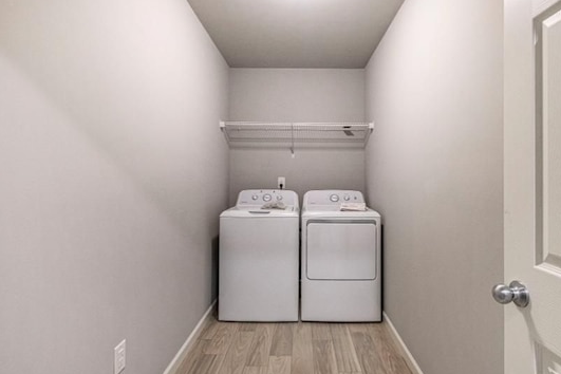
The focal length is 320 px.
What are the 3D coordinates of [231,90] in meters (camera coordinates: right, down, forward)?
(-0.50, -1.01, 3.35)

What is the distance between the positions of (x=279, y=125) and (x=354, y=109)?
0.86m

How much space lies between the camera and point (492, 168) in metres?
1.06

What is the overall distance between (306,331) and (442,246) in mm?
1354

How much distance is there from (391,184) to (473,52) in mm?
1267

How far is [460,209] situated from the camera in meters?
1.31

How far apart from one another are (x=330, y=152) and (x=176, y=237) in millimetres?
1897

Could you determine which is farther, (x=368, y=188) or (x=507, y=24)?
(x=368, y=188)

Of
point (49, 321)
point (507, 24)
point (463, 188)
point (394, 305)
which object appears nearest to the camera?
point (507, 24)

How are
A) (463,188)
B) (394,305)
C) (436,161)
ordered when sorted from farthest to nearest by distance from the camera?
1. (394,305)
2. (436,161)
3. (463,188)

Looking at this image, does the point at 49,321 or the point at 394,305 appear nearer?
the point at 49,321

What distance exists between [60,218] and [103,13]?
772 mm

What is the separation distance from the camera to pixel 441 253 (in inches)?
58.8

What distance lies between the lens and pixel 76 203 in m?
1.10

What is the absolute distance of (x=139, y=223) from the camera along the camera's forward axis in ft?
5.00

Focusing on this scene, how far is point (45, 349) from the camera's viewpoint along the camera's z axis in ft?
3.24

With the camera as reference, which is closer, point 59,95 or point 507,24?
point 507,24

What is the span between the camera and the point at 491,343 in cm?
107

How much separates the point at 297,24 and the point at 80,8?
163 centimetres

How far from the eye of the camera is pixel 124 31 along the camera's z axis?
54.2 inches

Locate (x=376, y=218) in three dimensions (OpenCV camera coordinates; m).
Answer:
(0.78, 0.25, 2.50)

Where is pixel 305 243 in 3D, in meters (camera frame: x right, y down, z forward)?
(0.21, 0.46, 2.57)

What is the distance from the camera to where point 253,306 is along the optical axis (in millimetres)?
2575
